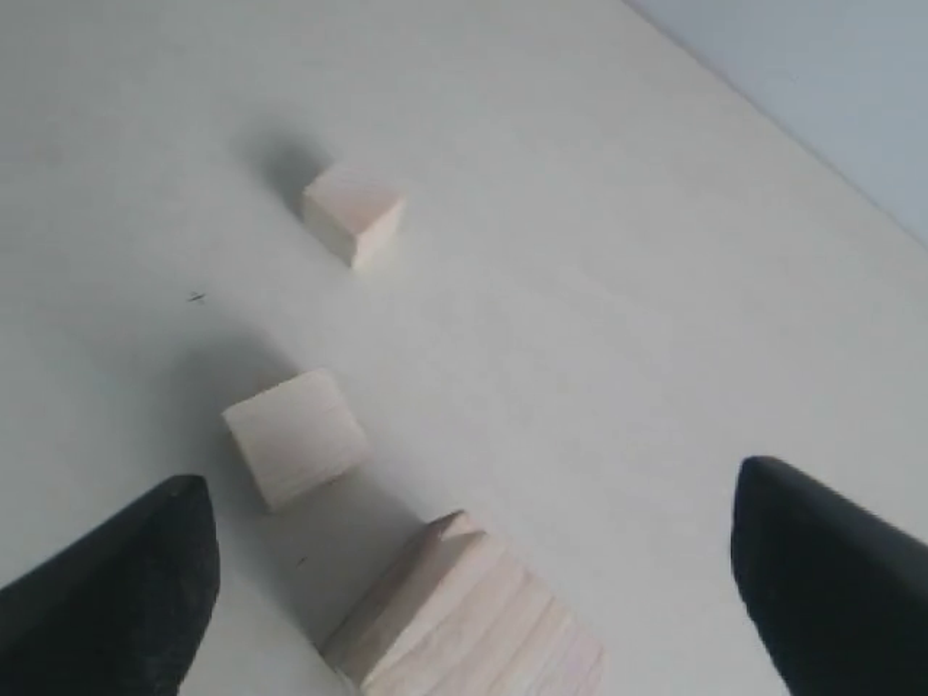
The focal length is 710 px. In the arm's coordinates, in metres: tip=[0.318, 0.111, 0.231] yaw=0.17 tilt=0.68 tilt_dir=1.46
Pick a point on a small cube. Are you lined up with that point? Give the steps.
Small cube: at (297, 434)
Where the gripper would land if lowered vertically: (341, 529)
Offset right in the image ~ -0.025 m
Offset up in the image ~ 0.041 m
Image right, in the arm's axes = (cos(yaw), sin(yaw)) = (cos(0.17), sin(0.17)) = (0.986, 0.169)
Image up, in the arm's axes = (-sin(yaw), cos(yaw)) = (-0.169, 0.986)
Move = offset right * image right + offset up * image up = -0.025 * (0.986, 0.169) + 0.041 * (-0.169, 0.986) = (-0.032, 0.036) m
New position = tip + move = (0.318, 0.111) + (-0.032, 0.036) = (0.286, 0.147) m
Distance to move = sqrt((-0.032)**2 + 0.036**2) = 0.048 m
Lined up (within 0.02 m)? 0.048 >= 0.02, so no
